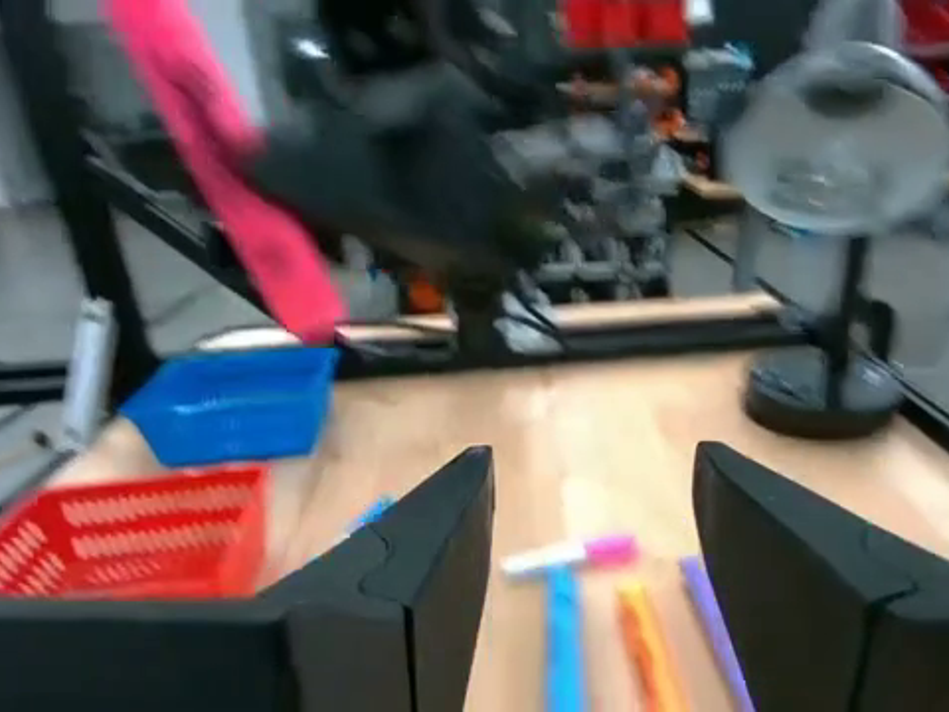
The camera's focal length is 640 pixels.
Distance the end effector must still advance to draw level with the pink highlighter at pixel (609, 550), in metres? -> About 0.233 metres.
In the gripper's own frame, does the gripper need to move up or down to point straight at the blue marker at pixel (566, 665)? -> Down.
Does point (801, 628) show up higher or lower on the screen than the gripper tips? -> Lower.
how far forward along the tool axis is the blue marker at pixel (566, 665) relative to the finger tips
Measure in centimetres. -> About 14.5 centimetres.
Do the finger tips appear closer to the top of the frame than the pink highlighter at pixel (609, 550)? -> Yes.
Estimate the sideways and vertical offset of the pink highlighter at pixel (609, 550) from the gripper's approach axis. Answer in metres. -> 0.040 metres to the right and 0.196 metres down.
